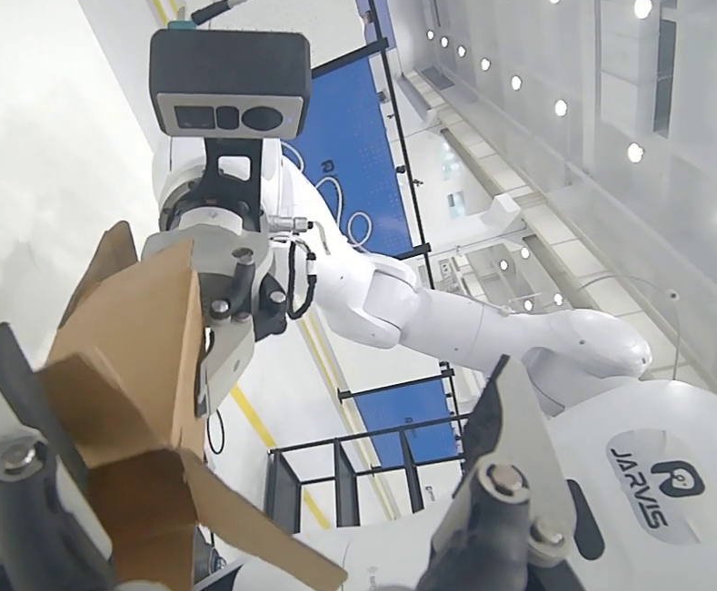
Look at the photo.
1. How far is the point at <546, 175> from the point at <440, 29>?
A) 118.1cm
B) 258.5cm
B) 258.5cm
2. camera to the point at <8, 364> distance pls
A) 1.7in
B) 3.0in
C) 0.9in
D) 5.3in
B) 3.0in
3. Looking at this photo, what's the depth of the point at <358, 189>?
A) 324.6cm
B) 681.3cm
A) 324.6cm
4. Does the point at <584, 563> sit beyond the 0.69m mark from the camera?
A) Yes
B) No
B) No
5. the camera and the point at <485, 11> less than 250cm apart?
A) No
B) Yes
A) No
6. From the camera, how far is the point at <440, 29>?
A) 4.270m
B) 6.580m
B) 6.580m
